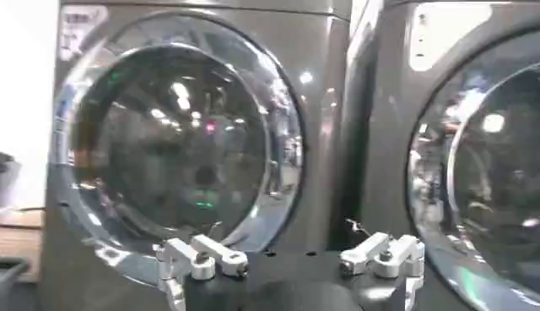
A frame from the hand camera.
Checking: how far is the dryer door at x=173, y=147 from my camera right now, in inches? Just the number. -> 24.3
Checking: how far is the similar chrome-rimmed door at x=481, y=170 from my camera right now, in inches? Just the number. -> 21.1
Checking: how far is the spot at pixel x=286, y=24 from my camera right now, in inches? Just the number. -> 22.1
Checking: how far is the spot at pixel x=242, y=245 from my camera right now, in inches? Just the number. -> 23.0
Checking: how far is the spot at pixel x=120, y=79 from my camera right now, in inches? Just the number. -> 24.3
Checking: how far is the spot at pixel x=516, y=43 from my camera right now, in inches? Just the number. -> 19.3
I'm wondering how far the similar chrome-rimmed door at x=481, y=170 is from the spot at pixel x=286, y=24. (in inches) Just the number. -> 19.1
